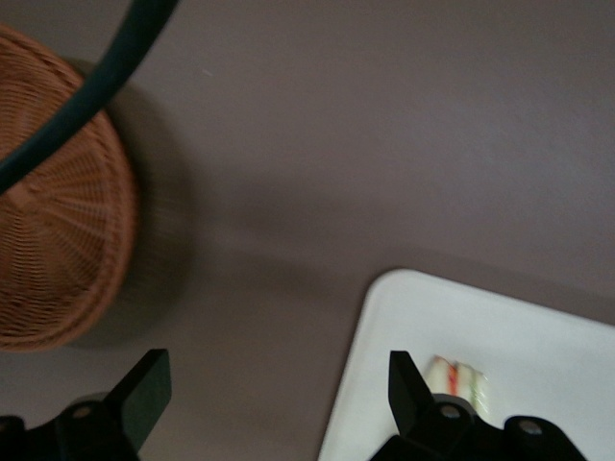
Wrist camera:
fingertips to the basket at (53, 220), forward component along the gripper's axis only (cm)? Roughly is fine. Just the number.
21

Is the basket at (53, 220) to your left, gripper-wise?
Yes

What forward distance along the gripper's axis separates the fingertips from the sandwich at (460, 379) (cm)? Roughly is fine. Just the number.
15

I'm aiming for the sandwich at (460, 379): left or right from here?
right

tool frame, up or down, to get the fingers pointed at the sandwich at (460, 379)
down

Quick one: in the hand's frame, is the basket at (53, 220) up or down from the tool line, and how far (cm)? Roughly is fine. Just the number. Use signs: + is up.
3

